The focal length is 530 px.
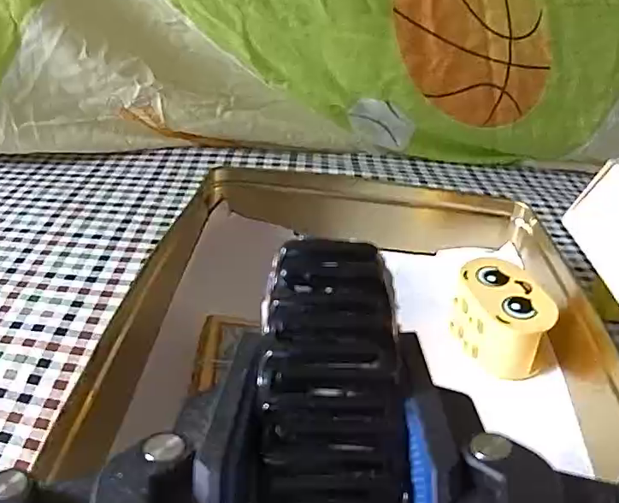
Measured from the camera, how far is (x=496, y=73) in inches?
16.17

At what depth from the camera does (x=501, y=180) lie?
0.46 metres

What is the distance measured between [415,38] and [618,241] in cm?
32.5

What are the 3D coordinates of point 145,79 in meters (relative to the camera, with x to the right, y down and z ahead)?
(-0.139, -0.142, 0.408)

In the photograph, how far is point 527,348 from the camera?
0.724ft

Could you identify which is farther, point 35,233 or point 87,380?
point 35,233

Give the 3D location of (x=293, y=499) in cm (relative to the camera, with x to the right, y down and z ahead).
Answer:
(-0.3, 4.4, 8.5)

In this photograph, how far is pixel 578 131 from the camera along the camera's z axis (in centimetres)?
44.9

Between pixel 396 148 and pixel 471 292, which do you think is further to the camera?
pixel 396 148

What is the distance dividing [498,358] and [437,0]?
0.954ft

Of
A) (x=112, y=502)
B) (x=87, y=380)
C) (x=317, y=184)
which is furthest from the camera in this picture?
(x=317, y=184)

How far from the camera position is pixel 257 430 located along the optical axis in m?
0.09

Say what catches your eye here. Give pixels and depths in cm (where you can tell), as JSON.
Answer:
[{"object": "black toothed gear wheel", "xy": [328, 401], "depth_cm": 9.1}, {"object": "flat framed card", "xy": [217, 346]}, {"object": "shallow gold tin tray", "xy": [136, 316], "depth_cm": 20.8}]

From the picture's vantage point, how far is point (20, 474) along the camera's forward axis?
0.07m

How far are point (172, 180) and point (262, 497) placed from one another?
0.35m

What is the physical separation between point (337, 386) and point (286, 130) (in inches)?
15.21

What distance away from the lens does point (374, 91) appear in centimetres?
41.9

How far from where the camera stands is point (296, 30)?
386 millimetres
